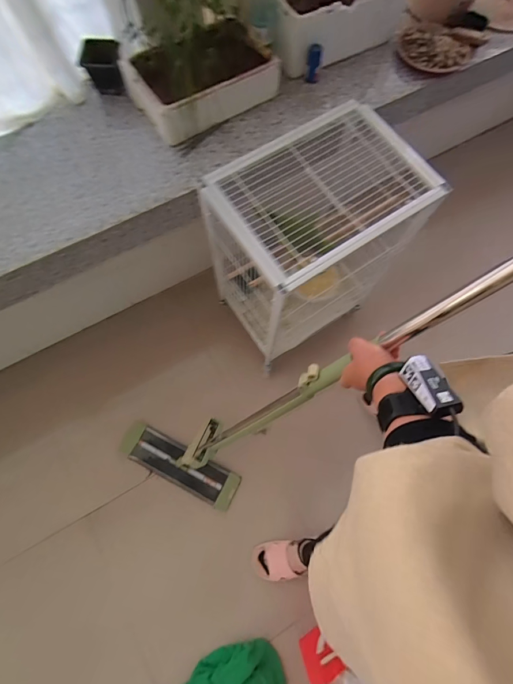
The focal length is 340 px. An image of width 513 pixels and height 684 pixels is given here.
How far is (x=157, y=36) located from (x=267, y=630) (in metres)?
1.726

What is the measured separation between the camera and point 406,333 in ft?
1.504

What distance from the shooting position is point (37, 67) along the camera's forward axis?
0.825 metres

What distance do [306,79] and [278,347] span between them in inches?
31.34

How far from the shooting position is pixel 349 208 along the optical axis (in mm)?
710

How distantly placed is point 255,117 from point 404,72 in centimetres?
45.1

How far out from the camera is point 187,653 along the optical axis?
111.4cm

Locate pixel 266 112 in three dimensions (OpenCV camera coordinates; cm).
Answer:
(2.6, -58.9, 87.4)

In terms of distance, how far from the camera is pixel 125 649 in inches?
43.59

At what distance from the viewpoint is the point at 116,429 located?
5.513ft

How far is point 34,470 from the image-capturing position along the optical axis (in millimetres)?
1564

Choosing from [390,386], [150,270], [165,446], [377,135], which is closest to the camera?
[390,386]

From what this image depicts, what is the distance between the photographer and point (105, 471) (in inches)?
63.52

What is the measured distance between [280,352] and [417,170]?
27.76 inches

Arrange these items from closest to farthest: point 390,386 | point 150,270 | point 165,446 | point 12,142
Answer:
point 390,386 < point 12,142 < point 165,446 < point 150,270

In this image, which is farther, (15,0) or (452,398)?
(15,0)

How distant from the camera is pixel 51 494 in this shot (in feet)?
4.948

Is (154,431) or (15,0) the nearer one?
(15,0)

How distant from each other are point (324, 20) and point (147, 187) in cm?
60.7

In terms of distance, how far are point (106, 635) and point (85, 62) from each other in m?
1.693

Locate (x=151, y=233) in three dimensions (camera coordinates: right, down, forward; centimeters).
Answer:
(-26.8, -27.6, 86.9)

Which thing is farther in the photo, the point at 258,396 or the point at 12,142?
the point at 258,396

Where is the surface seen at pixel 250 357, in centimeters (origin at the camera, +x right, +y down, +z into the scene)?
(-3.0, 7.5, 166.8)
